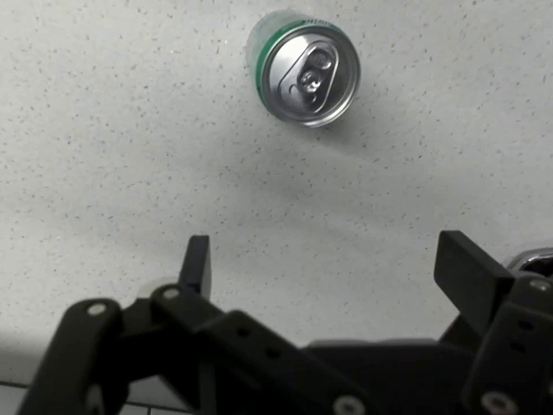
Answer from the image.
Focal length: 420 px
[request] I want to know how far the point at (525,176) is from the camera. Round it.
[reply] Around 16in.
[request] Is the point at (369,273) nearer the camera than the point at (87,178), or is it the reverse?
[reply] The point at (87,178).
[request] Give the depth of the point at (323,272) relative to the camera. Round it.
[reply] Around 17in.
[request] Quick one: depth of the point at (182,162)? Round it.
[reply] Roughly 14in from the viewpoint.
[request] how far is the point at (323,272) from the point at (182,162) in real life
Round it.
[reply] They're about 7in apart.
